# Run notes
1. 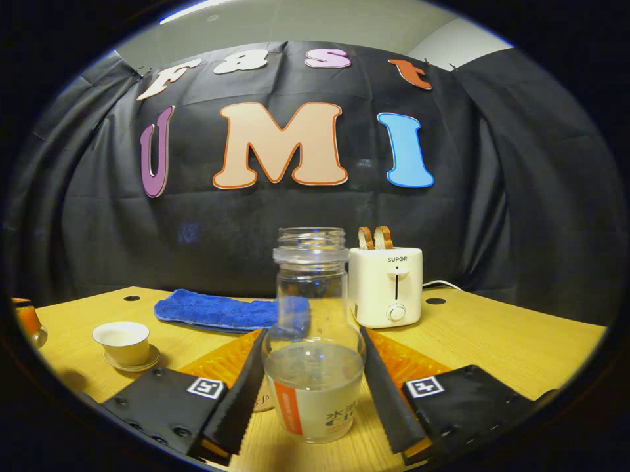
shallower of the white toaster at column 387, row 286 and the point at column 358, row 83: the white toaster at column 387, row 286
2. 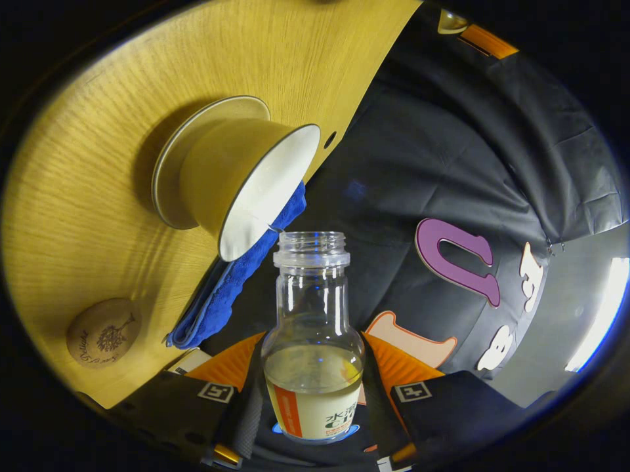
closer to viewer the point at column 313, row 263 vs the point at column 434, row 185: the point at column 313, row 263
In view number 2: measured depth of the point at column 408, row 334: 45 centimetres
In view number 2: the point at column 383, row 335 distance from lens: 44 centimetres
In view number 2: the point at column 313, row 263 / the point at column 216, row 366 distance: 8 centimetres
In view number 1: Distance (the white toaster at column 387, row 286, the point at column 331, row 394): 28 centimetres
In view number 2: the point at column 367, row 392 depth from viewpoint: 8 centimetres
